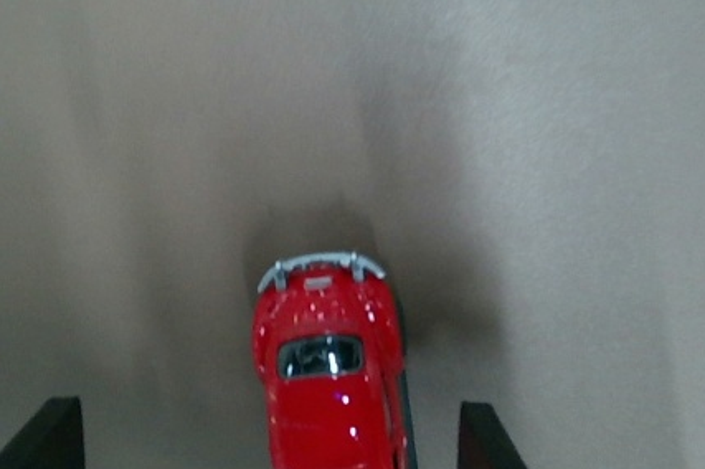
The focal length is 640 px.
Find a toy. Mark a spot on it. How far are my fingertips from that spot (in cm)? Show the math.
Where the fingertips would meet: pixel (277, 418), depth: about 16.4 cm
Toy: pixel (327, 336), depth: about 16.1 cm
Forward = object depth - fingertip depth = 16.1 - 16.4 = -0.3 cm
Right of the fingertips: about 1.3 cm
Down from the fingertips: about -2.2 cm
Total distance = sqrt(forward^2 + right^2 + down^2) = sqrt((-0.3)^2 + 1.3^2 + (-2.2)^2) = 2.6 cm
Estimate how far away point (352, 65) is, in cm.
19.5
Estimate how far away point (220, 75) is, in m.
0.20
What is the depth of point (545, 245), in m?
0.20
